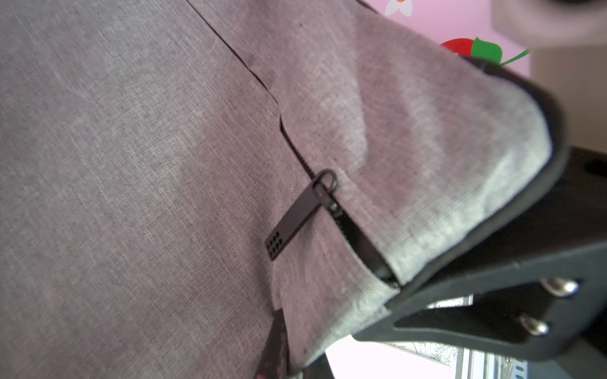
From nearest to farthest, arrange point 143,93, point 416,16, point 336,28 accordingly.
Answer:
point 336,28 → point 143,93 → point 416,16

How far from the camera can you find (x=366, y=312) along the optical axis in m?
0.067

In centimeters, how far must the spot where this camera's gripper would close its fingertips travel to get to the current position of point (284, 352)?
2.8

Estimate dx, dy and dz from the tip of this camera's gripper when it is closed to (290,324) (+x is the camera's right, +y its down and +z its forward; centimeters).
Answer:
(-0.3, -0.4, -1.6)

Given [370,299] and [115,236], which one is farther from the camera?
[115,236]

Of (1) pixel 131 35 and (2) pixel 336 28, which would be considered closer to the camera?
(2) pixel 336 28

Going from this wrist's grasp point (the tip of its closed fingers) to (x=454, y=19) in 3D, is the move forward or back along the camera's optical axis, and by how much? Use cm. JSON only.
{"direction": "forward", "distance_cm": 24.6}

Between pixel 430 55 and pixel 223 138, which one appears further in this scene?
pixel 223 138

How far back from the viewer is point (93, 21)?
0.104 metres

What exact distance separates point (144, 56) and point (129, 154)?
0.160 feet

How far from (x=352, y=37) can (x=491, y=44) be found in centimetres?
42.6

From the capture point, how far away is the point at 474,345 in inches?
3.13

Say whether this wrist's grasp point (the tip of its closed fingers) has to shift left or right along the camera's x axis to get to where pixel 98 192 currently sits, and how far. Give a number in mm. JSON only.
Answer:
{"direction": "left", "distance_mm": 87}

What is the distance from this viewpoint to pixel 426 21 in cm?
34.9

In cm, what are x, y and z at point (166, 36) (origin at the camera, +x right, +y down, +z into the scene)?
(-6.8, -7.6, 10.9)

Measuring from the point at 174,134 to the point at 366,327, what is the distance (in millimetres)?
112

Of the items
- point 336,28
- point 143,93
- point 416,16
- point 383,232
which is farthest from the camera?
point 416,16

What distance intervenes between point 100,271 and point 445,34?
0.498 m

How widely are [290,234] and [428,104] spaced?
61 mm

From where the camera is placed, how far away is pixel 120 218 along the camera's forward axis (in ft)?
0.301

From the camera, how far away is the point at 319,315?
73 mm

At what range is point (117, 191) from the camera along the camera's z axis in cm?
9.3

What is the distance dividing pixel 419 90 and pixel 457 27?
42.1 cm

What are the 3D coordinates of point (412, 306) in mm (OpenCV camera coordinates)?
(36, 34, 67)

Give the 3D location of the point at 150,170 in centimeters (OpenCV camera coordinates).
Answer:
(-6.7, -1.0, 9.7)

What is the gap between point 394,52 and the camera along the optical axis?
6.9cm

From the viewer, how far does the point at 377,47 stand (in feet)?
0.239
